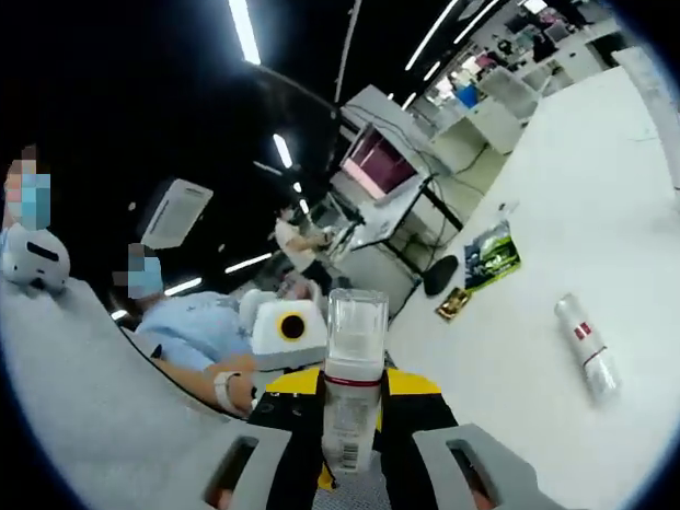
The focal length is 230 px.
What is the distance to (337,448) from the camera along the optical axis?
9.5 cm

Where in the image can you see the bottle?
(350,395)

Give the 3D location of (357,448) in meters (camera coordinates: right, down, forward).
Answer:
(0.008, 0.105, 0.094)

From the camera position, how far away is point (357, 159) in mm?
787

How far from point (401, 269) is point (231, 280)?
361.8 centimetres

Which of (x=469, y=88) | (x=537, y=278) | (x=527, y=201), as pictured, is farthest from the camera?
(x=469, y=88)

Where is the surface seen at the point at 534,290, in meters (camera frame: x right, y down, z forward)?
(0.250, 0.043, 0.219)

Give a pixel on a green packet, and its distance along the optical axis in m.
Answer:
(492, 255), 0.342 m

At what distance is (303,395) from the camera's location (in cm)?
7.5

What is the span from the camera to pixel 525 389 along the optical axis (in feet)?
0.48

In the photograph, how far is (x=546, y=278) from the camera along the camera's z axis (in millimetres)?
210

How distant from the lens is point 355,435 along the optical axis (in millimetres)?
94

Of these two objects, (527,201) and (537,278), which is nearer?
(537,278)

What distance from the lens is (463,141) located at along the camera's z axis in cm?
288.3

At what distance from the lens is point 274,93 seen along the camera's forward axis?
539mm

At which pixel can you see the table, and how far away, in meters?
(511,384), 0.164 meters

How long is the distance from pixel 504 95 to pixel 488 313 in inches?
75.42

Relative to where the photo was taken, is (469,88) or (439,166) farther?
(439,166)

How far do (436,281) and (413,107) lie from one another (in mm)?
5343

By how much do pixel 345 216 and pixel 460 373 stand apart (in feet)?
4.25

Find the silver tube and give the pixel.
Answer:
[586, 346]
